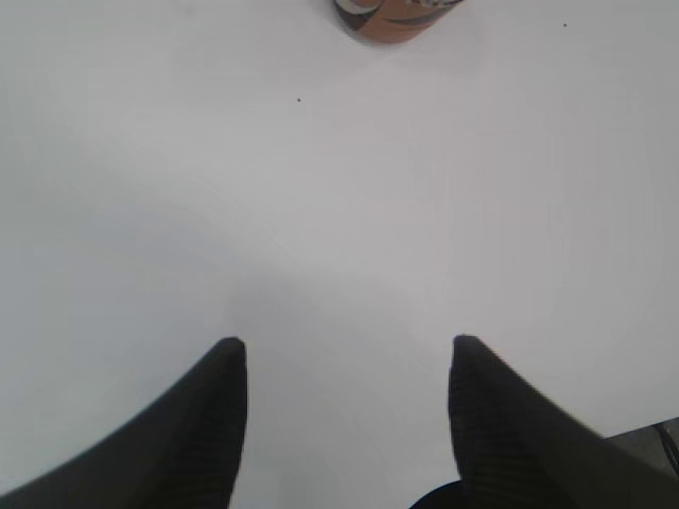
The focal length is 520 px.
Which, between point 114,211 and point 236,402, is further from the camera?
point 114,211

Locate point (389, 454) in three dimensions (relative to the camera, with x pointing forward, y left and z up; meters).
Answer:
(0.278, -0.027, -0.115)

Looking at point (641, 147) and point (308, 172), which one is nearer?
point (308, 172)

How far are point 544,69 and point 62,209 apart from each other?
0.251 meters

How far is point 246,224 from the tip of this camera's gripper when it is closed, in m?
0.141

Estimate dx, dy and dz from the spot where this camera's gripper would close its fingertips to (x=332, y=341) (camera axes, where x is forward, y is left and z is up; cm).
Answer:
(14.4, 0.6, -2.1)

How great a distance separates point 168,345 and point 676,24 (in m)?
0.329

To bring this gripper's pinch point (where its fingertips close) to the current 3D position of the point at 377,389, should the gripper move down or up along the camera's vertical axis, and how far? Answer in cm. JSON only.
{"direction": "down", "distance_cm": 4.7}

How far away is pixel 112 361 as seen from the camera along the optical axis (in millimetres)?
237

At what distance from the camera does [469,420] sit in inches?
4.12

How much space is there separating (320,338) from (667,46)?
25.9cm

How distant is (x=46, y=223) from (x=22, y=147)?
3.3cm

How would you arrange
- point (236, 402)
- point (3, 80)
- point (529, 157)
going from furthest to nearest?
point (529, 157) > point (3, 80) > point (236, 402)

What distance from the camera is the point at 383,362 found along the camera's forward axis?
0.894 ft

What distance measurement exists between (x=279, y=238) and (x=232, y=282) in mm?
31

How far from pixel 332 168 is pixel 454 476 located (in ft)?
0.598

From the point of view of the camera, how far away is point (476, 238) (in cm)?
28.2

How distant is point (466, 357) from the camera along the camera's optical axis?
0.347 feet

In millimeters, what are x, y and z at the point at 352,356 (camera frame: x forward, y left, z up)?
(268, -7, -61)

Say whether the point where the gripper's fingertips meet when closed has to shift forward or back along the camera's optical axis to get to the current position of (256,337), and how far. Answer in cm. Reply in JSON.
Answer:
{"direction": "forward", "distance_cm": 13.3}

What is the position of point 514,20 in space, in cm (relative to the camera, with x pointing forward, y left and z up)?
(27.8, -9.2, 11.5)

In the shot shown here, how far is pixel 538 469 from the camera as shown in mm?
72

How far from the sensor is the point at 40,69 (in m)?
0.222

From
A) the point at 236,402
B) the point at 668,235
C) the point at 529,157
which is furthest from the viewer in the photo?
the point at 668,235

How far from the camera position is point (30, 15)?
0.220m

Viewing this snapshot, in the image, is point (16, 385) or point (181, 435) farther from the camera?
point (16, 385)

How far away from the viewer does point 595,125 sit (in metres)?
0.296
